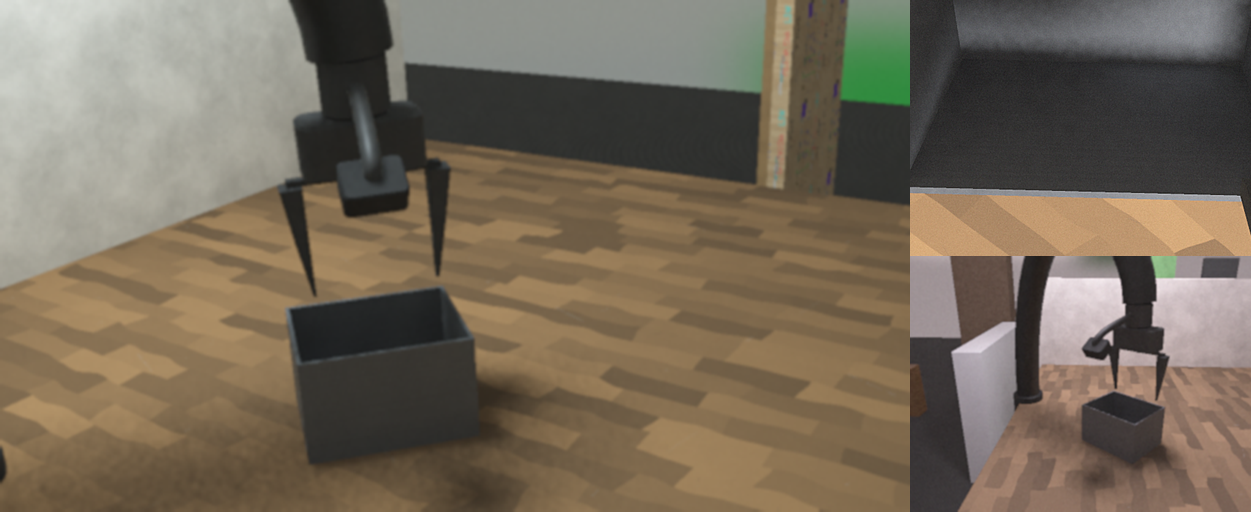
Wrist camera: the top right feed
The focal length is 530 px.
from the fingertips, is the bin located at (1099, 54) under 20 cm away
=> Yes
